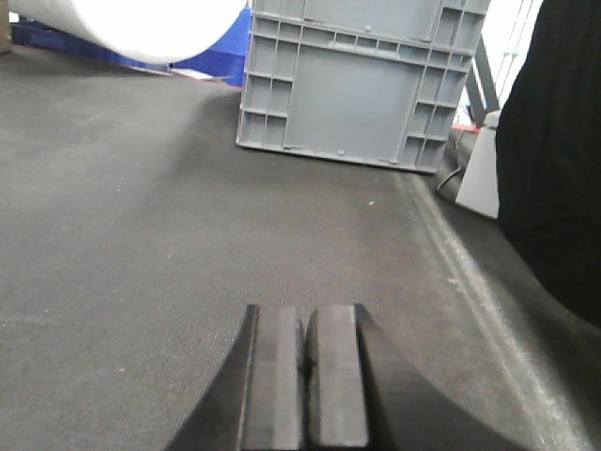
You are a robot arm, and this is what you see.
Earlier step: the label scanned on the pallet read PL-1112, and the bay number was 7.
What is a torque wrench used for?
It is used to tighten a bolt or nut to a set torque.
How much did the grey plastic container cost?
The photo can't show that.
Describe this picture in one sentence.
A gripper's two fingers point out over a dark, speckled surface, with a grey ribbed plastic container, a white rounded object, something blue and a large black shape beyond.
Checking: how far is pixel [543, 17] from my camera right now?
The image puts pixel [543, 17] at a depth of 0.470 m.
Work out how much farther pixel [237, 172] lies from the camera than pixel [89, 317] does.
The difference in camera distance, pixel [237, 172] minus pixel [89, 317], is 0.389 m.
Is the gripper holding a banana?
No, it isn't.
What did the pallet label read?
The pallet label read PL-1112.
Could you tell me how far apart the point seen at [362, 79] and pixel [237, 172] really are?
The straight-line distance between the point seen at [362, 79] and pixel [237, 172] is 0.298 m.
